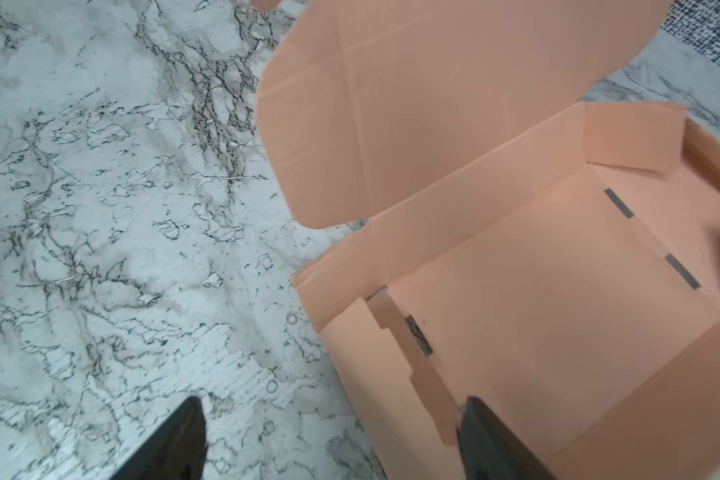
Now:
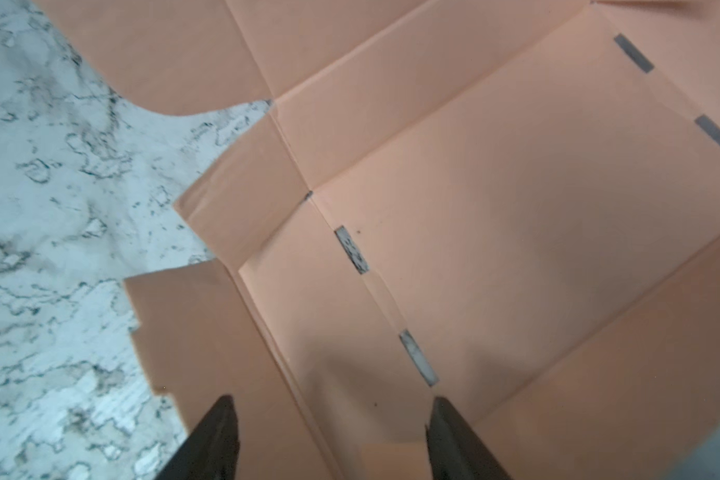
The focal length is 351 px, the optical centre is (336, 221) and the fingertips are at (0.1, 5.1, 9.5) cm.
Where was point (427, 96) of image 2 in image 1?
[473, 222]
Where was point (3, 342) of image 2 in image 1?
[136, 365]
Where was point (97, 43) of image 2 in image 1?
[287, 175]
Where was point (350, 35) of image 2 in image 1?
[424, 178]
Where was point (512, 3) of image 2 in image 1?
[533, 158]
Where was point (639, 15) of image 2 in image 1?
[622, 175]
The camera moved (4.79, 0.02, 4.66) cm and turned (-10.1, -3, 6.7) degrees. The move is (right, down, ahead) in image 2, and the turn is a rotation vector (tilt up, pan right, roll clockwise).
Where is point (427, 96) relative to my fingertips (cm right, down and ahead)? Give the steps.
In image 1: (473, 222)
Lens distortion: small
With the camera's turn undone = (473, 222) rotated by (10.1, 3, -6.7) degrees = (493, 141)
Disparity in x = 493 − 427 = 66 px
Pixels from centre = 493 − 336 = 157 px
Depth = (focal length × move right − pixels from centre × move ahead) / disparity = (351 × 4.79 − 157 × 4.66) / 66 = (1681.29 − 731.62) / 66 = 949.67 / 66 = 14.4 cm
Right of the camera ≈ 3.8 cm
Down from the camera ≈ -4.8 cm
From the fingertips = (right, down, depth) − fingertips = (3.8, -4.8, 14.4) − (0.1, 5.1, 9.5) = (3.7, -9.9, 4.9) cm
Between the fingers? no
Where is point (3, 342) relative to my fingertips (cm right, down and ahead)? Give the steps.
In image 1: (136, 365)
Lens distortion: small
With the camera's turn undone = (136, 365) rotated by (10.1, 3, -6.7) degrees = (183, 313)
Disparity in x = 183 − 3 = 180 px
Pixels from centre = 183 − 336 = -153 px
Depth = (focal length × move right − pixels from centre × move ahead) / disparity = (351 × 4.79 − (-153) × 4.66) / 180 = (1681.29 − (-712.98)) / 180 = 2394.27 / 180 = 13.3 cm
Right of the camera ≈ -12.7 cm
Down from the camera ≈ 4.3 cm
From the fingertips = (right, down, depth) − fingertips = (-12.7, 4.3, 13.3) − (0.1, 5.1, 9.5) = (-12.8, -0.8, 3.8) cm
Between the fingers? no
